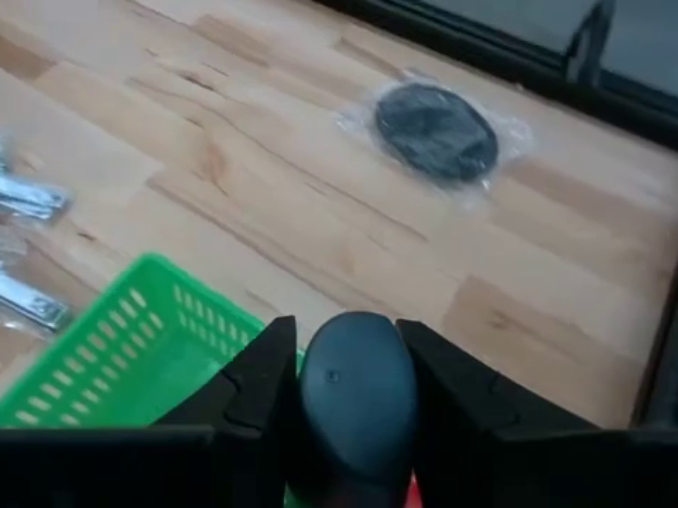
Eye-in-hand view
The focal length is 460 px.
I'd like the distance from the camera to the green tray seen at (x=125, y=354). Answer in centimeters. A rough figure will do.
23 centimeters.
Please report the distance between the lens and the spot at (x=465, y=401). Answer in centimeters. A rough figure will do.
7 centimeters.
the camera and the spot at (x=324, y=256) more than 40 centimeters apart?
No.
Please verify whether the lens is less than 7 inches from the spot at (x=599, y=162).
No.
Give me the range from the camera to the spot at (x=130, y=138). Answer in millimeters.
327 millimeters.
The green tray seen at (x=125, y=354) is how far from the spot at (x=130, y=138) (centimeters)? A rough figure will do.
17 centimeters.
